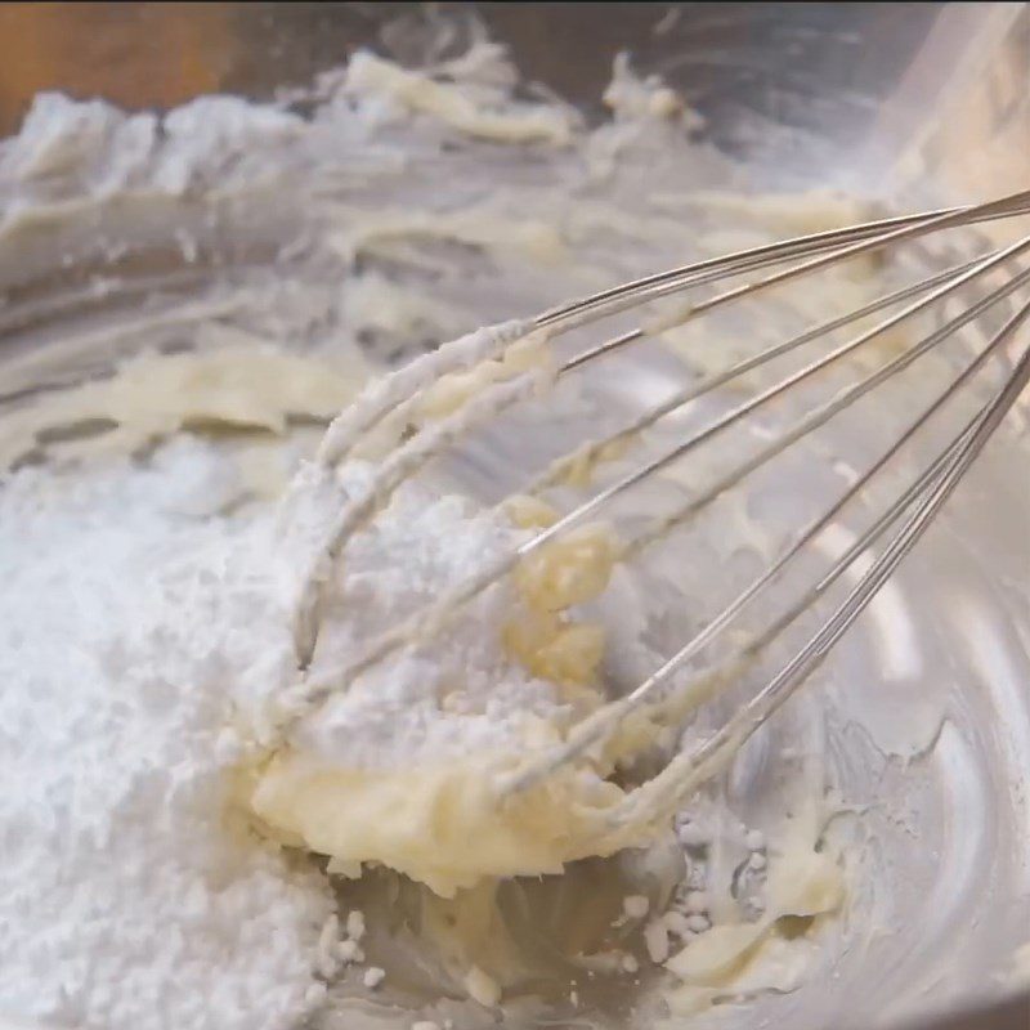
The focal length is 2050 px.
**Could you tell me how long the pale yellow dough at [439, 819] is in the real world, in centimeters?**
6.0 centimeters.

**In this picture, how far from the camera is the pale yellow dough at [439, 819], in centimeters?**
30.8 centimeters.

